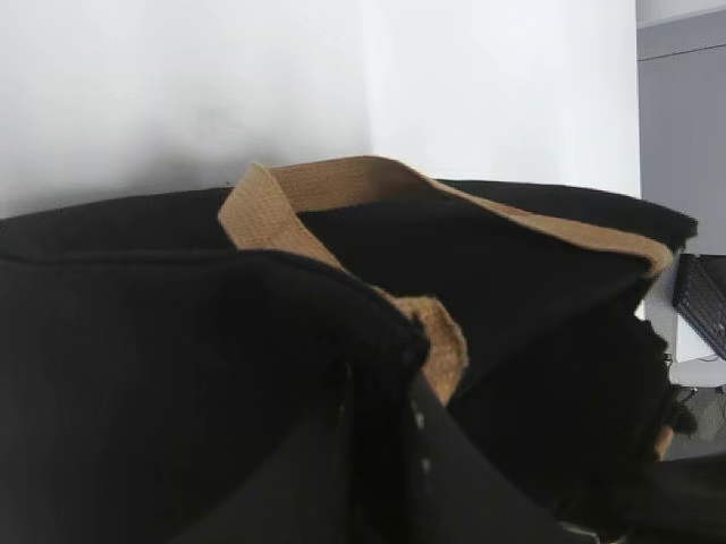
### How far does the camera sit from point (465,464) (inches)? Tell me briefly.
In this image, the depth of point (465,464) is roughly 3.1 inches.

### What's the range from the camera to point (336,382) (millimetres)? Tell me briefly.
Looking through the camera, point (336,382) is about 103 millimetres away.

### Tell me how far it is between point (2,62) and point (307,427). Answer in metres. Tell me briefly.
The estimated distance from point (307,427) to point (2,62) is 0.152 metres.

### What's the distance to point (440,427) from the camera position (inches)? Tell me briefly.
Point (440,427) is at a depth of 3.5 inches.

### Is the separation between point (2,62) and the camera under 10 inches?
Yes

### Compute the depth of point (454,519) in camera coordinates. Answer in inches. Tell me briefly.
The estimated depth of point (454,519) from the camera is 2.6 inches.

